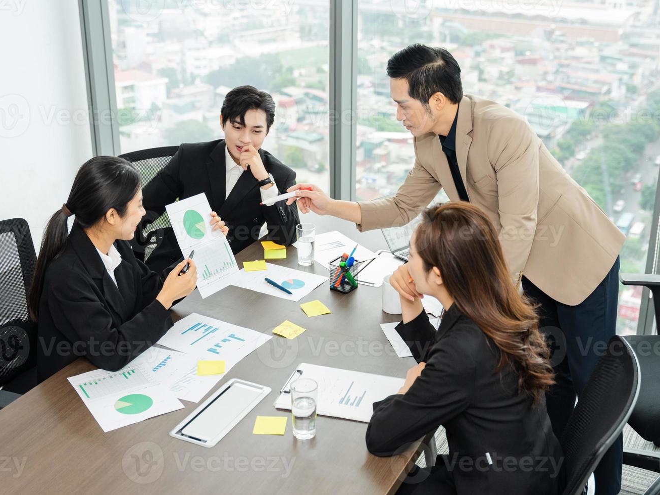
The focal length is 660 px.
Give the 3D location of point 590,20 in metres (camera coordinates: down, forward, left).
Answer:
(-1.08, 3.10, -1.24)

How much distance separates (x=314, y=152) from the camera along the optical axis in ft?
13.6

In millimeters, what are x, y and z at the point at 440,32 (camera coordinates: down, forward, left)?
(-1163, 3560, -597)

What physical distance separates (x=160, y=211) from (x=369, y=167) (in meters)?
1.45

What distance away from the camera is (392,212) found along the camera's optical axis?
2.71 m

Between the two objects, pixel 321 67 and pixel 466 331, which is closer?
pixel 466 331

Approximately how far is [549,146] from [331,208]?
1.36 m

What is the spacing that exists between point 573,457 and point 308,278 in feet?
4.02

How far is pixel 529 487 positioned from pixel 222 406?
818 millimetres

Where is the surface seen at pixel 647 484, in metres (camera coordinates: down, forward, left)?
(0.96, 2.64, -1.28)

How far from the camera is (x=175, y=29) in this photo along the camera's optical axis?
425 centimetres

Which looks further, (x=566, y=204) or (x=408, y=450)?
(x=566, y=204)

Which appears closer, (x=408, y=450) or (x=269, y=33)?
(x=408, y=450)

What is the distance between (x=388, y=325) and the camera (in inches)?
87.3

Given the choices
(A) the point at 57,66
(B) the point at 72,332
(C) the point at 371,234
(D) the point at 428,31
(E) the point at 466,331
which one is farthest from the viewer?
(A) the point at 57,66

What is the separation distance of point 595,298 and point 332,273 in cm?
95

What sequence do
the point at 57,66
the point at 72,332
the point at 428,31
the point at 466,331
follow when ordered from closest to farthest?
the point at 466,331 < the point at 72,332 < the point at 428,31 < the point at 57,66

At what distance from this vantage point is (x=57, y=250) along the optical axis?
2100 mm

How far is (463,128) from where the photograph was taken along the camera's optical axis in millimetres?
2273

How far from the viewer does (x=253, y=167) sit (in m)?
2.96

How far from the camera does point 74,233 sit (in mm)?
2122

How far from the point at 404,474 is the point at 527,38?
246 centimetres

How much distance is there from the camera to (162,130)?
14.9 ft
